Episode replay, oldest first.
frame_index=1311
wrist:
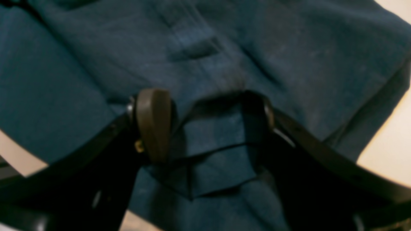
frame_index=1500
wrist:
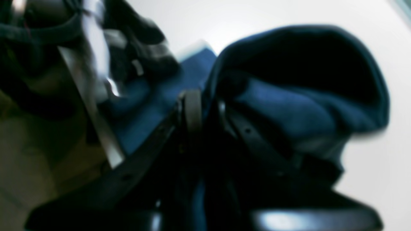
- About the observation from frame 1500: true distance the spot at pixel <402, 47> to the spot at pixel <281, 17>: 225 millimetres
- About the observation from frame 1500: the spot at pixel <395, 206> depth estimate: 216 millimetres
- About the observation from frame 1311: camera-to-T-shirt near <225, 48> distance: 108 millimetres
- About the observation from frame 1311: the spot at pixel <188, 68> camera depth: 108 millimetres
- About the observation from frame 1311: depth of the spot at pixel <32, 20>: 117 millimetres
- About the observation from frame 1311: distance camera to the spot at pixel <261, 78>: 107 millimetres
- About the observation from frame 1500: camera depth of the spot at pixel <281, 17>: 305 millimetres
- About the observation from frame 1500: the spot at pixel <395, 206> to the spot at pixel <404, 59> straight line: 252 millimetres
